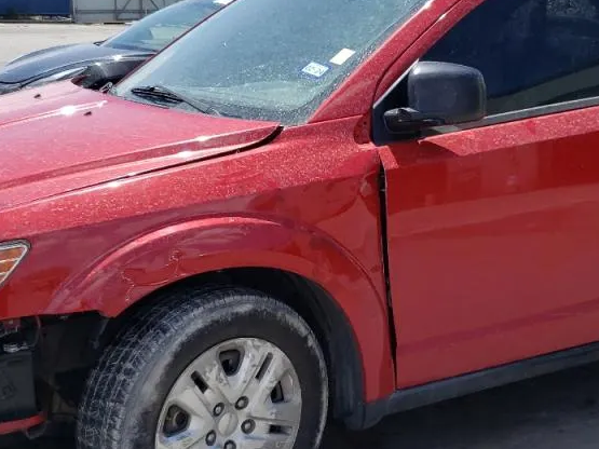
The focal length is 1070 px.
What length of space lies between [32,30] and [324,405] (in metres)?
34.1

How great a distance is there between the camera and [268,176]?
124 inches

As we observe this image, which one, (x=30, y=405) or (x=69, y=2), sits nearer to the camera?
(x=30, y=405)

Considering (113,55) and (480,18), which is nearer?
(480,18)

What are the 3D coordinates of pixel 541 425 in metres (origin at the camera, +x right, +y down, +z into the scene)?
(0.93, 0.78, 4.05)

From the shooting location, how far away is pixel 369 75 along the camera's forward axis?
3.39 metres

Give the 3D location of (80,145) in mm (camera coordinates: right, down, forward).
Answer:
(-657, -237, 3285)

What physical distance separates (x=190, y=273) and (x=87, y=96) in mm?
1349

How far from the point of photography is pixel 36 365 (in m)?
3.06

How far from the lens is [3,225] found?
289 cm

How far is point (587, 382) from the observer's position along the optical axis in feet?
14.7

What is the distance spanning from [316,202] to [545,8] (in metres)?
1.16

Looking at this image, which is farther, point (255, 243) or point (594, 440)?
point (594, 440)

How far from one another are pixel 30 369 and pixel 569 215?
72.1 inches

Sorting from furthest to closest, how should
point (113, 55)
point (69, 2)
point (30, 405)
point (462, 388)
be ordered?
1. point (69, 2)
2. point (113, 55)
3. point (462, 388)
4. point (30, 405)

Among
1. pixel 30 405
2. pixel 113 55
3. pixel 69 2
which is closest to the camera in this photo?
pixel 30 405

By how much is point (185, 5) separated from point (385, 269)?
6866 mm

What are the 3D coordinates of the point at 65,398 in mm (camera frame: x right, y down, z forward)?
(-687, 514, 3176)

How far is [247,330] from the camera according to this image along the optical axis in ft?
10.2

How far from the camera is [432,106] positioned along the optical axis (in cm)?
320

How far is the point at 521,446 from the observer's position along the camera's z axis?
12.7 feet

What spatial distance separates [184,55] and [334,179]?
1.21 metres

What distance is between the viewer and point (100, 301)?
9.58 ft
